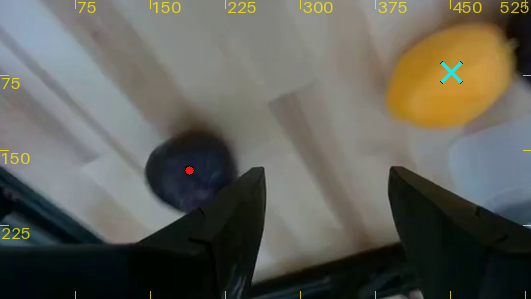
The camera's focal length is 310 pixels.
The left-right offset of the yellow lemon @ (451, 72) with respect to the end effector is 7.5cm right.
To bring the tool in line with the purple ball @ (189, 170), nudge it left.
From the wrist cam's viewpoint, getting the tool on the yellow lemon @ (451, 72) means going up.
